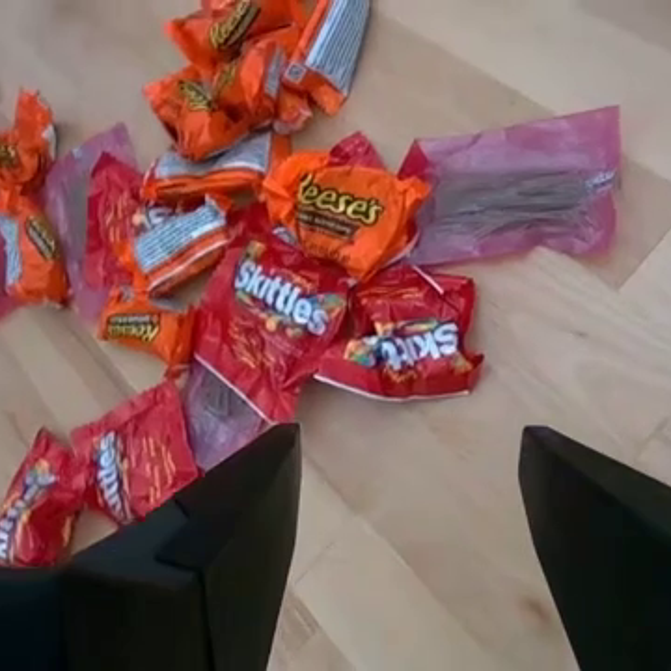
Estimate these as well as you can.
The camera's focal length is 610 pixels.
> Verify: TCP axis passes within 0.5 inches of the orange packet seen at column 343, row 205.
Nope.
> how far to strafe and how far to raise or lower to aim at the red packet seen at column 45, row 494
6.7 inches to the left and 4.9 inches down.
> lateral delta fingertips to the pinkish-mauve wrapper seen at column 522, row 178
Looks like 2.3 inches to the right.
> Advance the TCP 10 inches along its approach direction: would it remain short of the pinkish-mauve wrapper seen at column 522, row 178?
Nope.
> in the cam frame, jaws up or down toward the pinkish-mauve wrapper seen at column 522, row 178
Go up to aim at the pinkish-mauve wrapper seen at column 522, row 178.
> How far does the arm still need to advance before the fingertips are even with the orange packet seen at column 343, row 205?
6.6 inches.
